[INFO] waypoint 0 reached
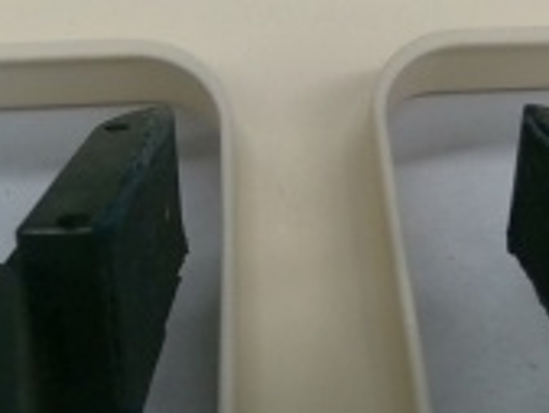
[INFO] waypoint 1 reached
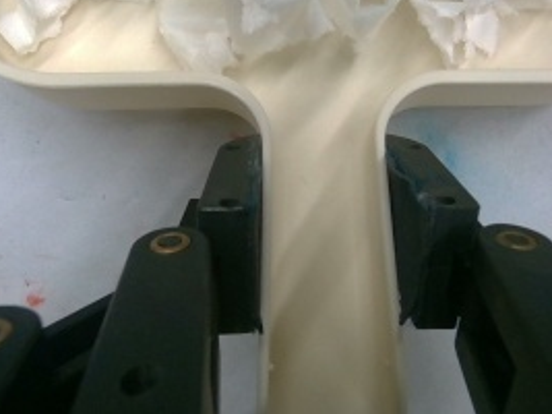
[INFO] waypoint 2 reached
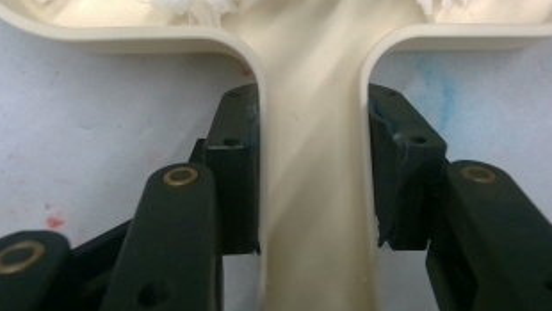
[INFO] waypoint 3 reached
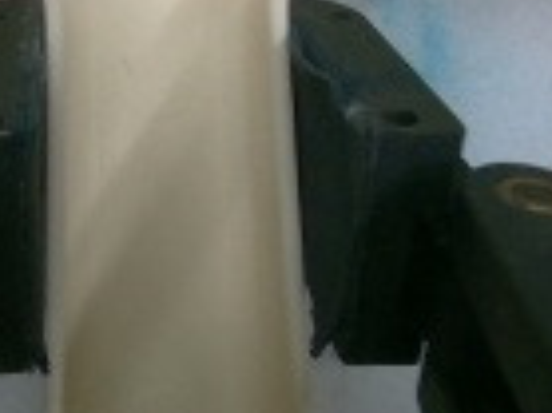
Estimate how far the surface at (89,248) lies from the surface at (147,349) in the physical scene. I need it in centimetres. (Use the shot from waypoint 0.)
1.9 cm.
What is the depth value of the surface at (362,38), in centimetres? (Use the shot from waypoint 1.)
10.2 cm.
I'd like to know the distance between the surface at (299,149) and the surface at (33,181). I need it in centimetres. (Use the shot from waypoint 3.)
2.8 cm.
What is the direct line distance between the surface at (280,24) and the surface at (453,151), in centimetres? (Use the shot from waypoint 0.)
4.2 cm.
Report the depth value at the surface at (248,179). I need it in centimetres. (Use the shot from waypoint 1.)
8.0 cm.
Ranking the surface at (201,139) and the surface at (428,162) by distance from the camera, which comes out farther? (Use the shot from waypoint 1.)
The surface at (201,139).
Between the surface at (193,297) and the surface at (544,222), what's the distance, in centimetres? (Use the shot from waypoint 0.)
5.6 cm.
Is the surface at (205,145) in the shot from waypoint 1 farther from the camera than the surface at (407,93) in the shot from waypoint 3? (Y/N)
Y.
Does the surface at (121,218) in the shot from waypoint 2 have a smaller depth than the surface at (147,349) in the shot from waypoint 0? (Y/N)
N.
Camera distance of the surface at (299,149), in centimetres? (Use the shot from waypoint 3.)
8.7 cm.
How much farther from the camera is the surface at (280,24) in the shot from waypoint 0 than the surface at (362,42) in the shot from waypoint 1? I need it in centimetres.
3.4 cm.
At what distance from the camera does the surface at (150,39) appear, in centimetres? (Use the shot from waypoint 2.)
8.5 cm.
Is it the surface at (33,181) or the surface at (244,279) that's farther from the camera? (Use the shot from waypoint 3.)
The surface at (244,279).
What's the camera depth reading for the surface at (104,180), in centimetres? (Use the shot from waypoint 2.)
11.2 cm.
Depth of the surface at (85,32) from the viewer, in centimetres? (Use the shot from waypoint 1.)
11.0 cm.
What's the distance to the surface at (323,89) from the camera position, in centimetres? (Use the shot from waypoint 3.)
8.1 cm.
